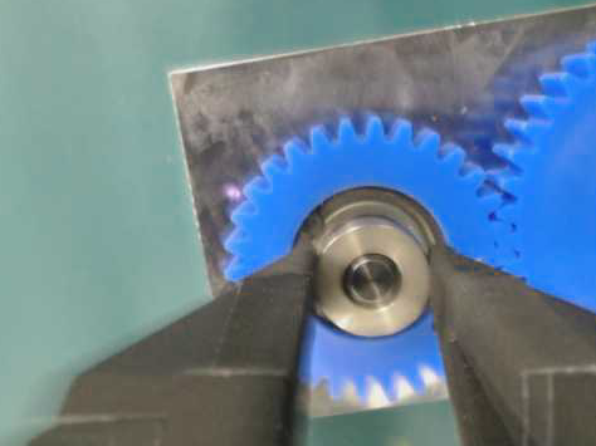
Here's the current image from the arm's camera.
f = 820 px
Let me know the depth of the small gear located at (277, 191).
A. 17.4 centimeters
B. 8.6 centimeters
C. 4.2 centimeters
A. 17.4 centimeters
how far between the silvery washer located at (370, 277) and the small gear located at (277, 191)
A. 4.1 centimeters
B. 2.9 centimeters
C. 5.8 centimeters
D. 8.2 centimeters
B. 2.9 centimeters
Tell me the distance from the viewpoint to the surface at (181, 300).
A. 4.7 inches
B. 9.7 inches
B. 9.7 inches
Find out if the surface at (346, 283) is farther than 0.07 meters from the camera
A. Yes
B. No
A. Yes
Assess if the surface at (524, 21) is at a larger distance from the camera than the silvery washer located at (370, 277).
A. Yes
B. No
A. Yes
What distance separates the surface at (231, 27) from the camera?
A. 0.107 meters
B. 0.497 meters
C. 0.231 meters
C. 0.231 meters
